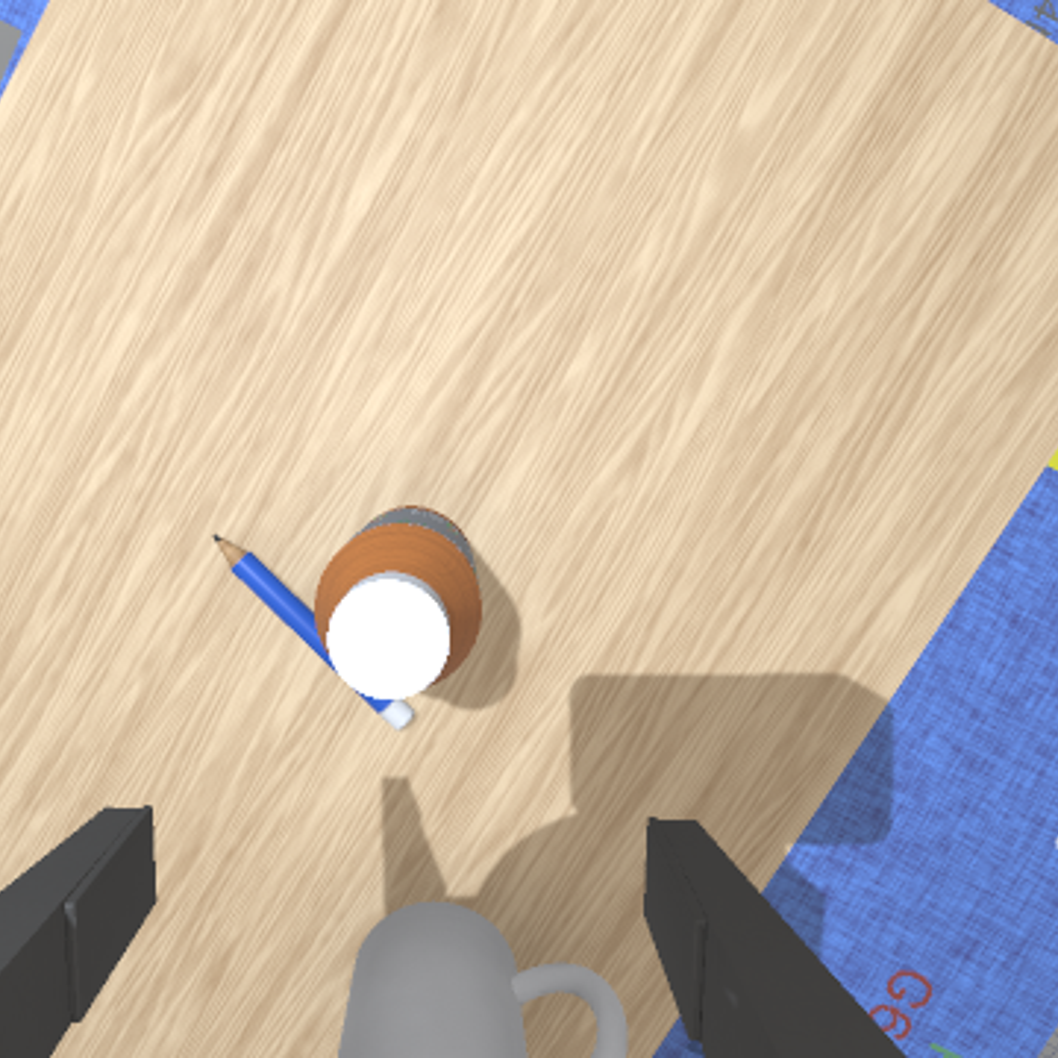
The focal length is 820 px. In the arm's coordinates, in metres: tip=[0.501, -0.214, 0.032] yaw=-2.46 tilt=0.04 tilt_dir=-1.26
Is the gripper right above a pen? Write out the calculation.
Pen: at (298, 621)
Going straight down, the gripper lands at: (420, 685)
Offset right in the image ≈ -0.050 m
Offset up in the image ≈ 0.000 m
Image right, in the arm's axes = (cos(yaw), sin(yaw)) = (cos(-2.46), sin(-2.46)) = (-0.777, -0.630)
Image up, in the arm's axes = (-sin(yaw), cos(yaw)) = (0.630, -0.777)
Move = offset right × image right + offset up × image up = -0.050 × (-0.777, -0.630) + 0.000 × (0.630, -0.777) = (0.039, 0.032) m
Target = tip + move = (0.501, -0.214) + (0.039, 0.032) = (0.540, -0.182) m
Length of the move = √(0.039² + 0.032²) = 0.050 m
Lined up (within 0.02 m)? 0.050 ≥ 0.02, so no
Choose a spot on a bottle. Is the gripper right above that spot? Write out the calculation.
Bottle: at (395, 609)
Going straight down, the gripper lands at: (420, 685)
Offset right in the image ≈ -0.006 m
Offset up in the image ≈ 0.028 m
Image right, in the arm's axes = (cos(yaw), sin(yaw)) = (cos(-2.46), sin(-2.46)) = (-0.777, -0.630)
Image up, in the arm's axes = (-sin(yaw), cos(yaw)) = (0.630, -0.777)
Move = offset right × image right + offset up × image up = -0.006 × (-0.777, -0.630) + 0.028 × (0.630, -0.777) = (0.022, -0.018) m
Target = tip + move = (0.501, -0.214) + (0.022, -0.018) = (0.523, -0.232) m
Length of the move = √(0.022² + (-0.018)²) = 0.028 m
Lined up (within 0.02 m)? 0.028 ≥ 0.02, so no
